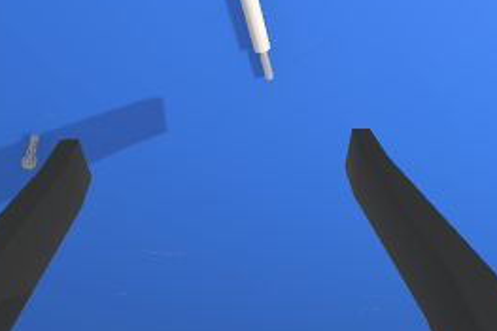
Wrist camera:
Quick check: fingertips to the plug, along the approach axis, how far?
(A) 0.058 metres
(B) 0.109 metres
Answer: (A)
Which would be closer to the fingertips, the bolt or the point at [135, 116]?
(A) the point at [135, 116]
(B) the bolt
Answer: (A)
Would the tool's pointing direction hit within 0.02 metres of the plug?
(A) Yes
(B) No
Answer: (B)
